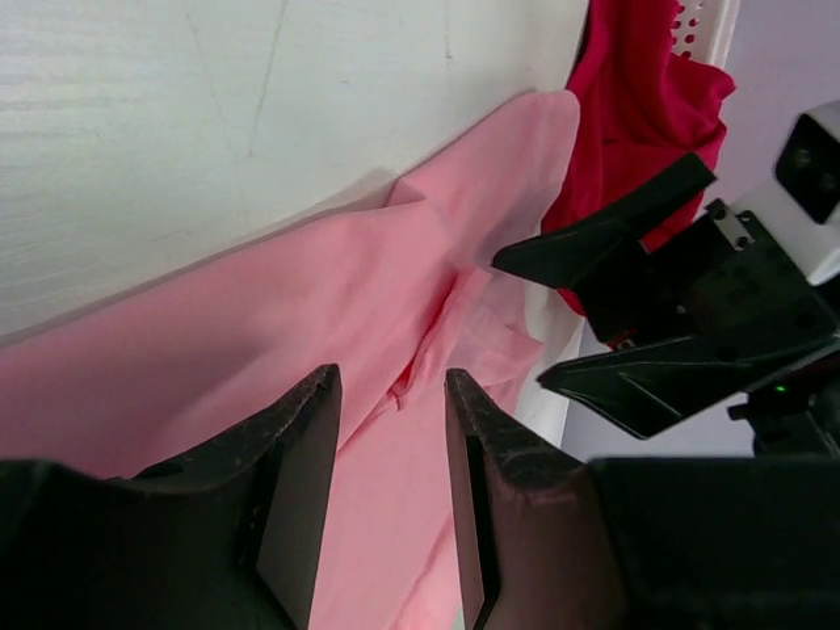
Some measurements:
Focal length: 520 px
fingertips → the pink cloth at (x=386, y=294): 2.8 inches
